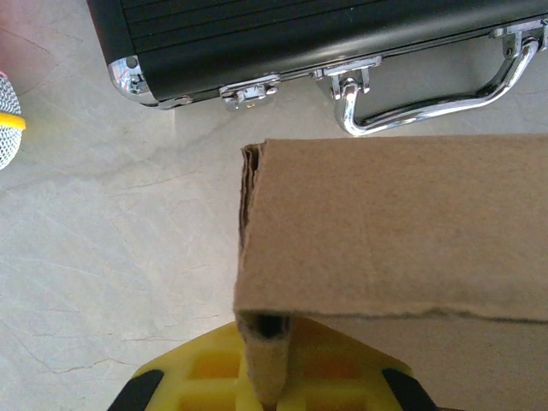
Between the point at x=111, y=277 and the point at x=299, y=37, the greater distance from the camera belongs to the point at x=111, y=277.
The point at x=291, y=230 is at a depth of 0.055 m.
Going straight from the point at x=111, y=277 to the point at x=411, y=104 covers 0.205 m.
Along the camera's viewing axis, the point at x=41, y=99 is 0.179 m out.
